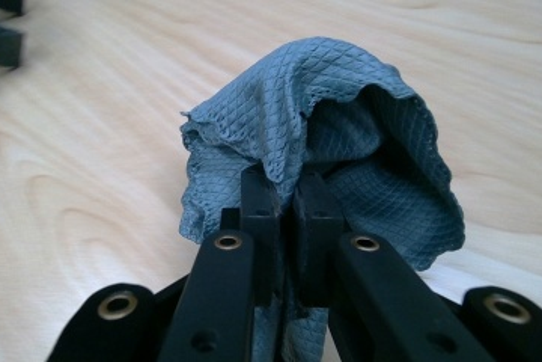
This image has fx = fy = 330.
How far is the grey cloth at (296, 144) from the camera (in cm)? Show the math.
Physical size ~ 7.8 cm
Opposite edges: (181, 130), (442, 162)
Size in pixels = sqrt((442 - 181)**2 + (162 - 130)**2) = 263 px
Distance = focal length * physical size / size in pixels = 330 * 7.8 / 263 = 9.8 cm
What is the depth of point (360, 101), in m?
0.093
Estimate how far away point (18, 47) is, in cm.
20.0
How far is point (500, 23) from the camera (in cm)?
18.0
